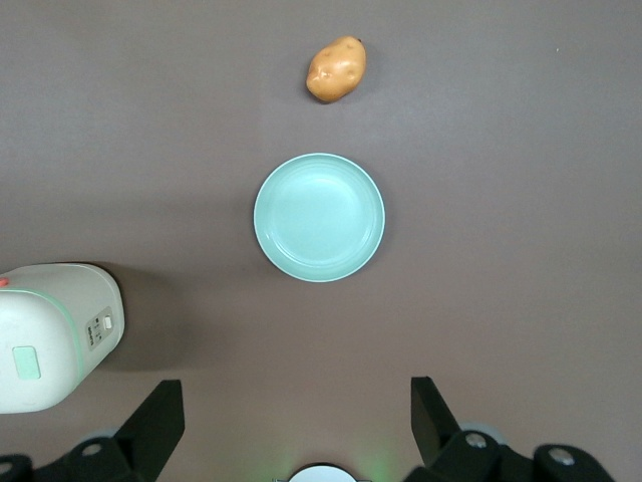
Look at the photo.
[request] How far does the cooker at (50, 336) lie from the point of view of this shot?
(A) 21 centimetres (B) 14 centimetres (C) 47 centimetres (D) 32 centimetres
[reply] (C)
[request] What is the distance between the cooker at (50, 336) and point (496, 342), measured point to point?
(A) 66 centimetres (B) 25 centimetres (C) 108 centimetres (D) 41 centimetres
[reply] (A)
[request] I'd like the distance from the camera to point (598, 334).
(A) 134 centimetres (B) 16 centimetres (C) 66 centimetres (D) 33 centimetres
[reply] (C)
